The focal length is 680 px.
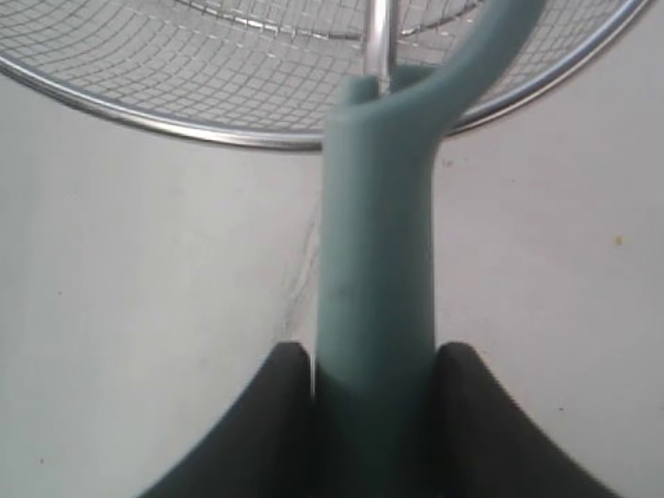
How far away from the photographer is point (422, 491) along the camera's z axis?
0.341ft

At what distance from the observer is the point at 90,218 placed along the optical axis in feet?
0.985

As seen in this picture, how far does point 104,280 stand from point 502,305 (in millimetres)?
168

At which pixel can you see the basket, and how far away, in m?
[133, 115], 0.227 m

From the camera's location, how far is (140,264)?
0.294 meters

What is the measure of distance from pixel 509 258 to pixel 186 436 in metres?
0.153

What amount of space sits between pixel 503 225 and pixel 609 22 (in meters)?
0.087

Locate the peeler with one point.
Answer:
(374,240)

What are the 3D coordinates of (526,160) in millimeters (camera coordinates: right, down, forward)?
(70, -32, 241)

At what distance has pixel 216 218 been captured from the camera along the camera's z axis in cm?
28.2

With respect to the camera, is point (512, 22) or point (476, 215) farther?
point (476, 215)

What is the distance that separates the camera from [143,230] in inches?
11.52

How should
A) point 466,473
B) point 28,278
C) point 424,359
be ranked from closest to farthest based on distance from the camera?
1. point 466,473
2. point 424,359
3. point 28,278

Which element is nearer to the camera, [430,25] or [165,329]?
[430,25]

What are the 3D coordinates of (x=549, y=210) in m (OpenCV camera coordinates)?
(0.078, -0.014, 0.240)

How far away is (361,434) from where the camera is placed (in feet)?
0.337

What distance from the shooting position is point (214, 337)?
285 millimetres

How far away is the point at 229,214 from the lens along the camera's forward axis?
0.918ft

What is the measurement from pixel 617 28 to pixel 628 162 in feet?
0.225
